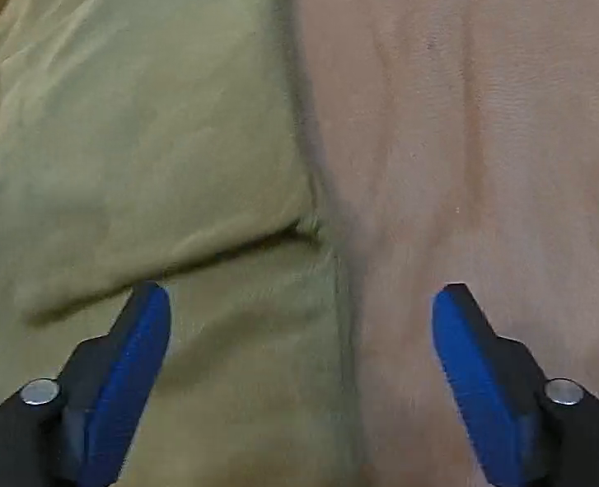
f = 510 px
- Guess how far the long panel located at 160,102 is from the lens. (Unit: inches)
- ~8.8 inches.
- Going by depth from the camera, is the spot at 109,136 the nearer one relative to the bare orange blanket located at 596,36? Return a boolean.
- False
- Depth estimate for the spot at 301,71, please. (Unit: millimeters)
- ~212 millimeters.
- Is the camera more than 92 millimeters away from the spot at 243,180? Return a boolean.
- True
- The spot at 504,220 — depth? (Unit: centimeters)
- ~16.3 centimeters.
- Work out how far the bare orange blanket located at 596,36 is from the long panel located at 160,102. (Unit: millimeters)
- ~195 millimeters.
